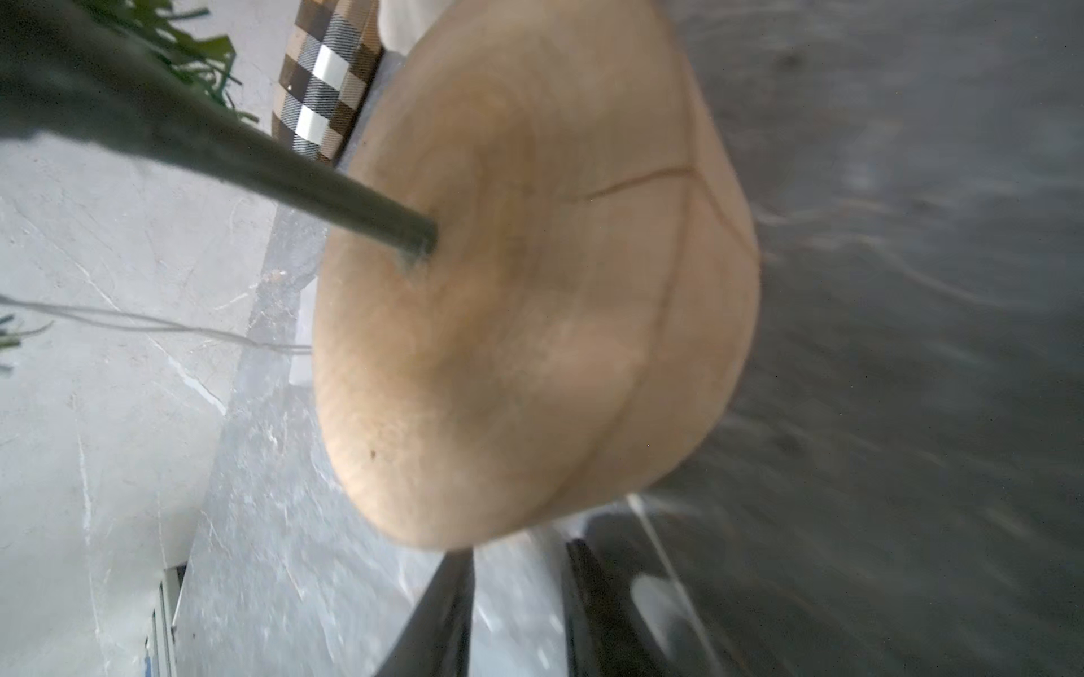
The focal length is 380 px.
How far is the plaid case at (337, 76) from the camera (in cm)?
21.2
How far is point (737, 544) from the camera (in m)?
0.074
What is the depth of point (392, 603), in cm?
14.1
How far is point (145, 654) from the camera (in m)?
0.390
